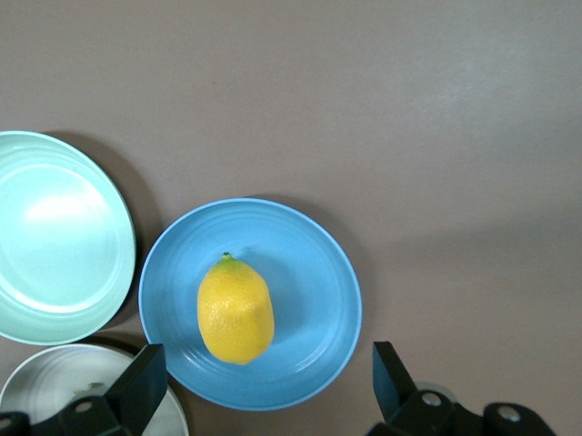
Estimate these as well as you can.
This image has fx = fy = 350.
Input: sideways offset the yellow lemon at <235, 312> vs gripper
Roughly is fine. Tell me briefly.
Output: I'd say 3 cm to the left.
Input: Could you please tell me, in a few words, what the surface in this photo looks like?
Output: A plain, smooth greyish-brown surface.
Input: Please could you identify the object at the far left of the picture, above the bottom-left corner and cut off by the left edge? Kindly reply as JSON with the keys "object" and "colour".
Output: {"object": "plate", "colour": "mint green"}
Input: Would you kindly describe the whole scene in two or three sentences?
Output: A yellow lemon rests on a blue plate near the middle of a plain greyish-brown surface. To its left is an empty mint-green plate, partly cut off by the edge of the photo, and below that is a whitish dish. Two dark gripper fingers reach in from the bottom corners, and the right side of the surface is mostly clear.
